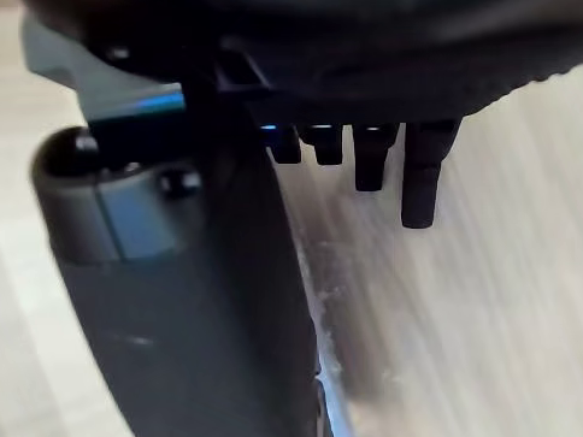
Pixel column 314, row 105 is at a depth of 62 millimeters.
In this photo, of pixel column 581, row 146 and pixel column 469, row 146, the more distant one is pixel column 469, row 146.
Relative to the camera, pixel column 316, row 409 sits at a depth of 83 millimeters.
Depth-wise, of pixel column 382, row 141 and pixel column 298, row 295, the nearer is pixel column 298, row 295.
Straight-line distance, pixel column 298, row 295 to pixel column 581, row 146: 117 millimeters.
